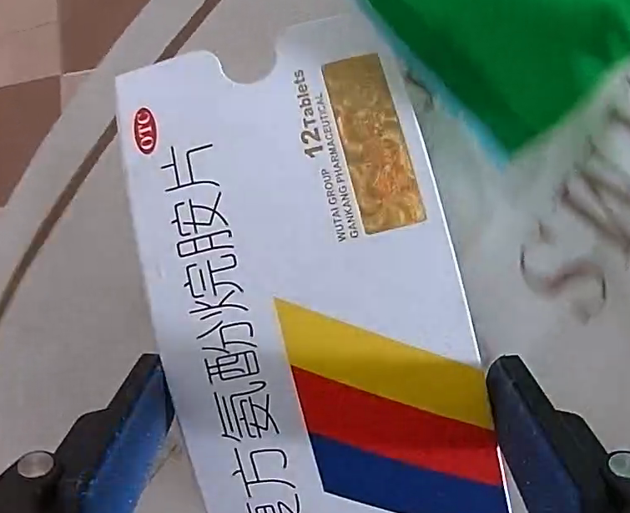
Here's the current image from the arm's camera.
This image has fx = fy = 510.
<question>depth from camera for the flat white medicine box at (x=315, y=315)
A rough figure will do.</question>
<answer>Approx. 12 centimetres.</answer>
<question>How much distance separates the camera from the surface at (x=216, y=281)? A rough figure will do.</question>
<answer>Approx. 12 centimetres.</answer>
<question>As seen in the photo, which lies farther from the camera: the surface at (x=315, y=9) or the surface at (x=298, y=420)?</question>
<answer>The surface at (x=315, y=9).</answer>
